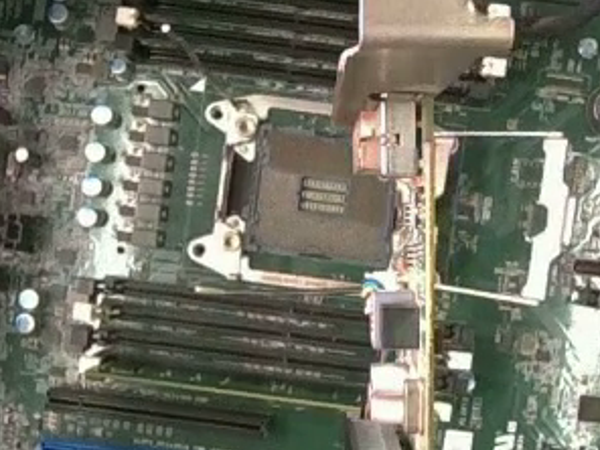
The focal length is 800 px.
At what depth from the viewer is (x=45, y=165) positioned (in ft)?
1.093

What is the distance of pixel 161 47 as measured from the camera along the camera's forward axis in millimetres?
331

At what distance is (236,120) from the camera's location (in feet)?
1.073

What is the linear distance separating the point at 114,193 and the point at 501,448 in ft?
0.624

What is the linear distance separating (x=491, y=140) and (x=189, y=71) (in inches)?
4.96

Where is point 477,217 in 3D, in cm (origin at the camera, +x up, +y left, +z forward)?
(0.3, -7.3, 32.4)

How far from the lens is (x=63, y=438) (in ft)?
1.078

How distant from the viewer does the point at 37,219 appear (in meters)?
0.333

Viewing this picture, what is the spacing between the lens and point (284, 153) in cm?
32.7

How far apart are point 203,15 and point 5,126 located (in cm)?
9.3

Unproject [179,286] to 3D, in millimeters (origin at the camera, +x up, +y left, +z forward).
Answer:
(-25, 49, 327)

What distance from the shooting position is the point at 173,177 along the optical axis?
33.0 cm

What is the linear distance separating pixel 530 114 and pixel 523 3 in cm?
4.5

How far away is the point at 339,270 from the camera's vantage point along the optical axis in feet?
1.065
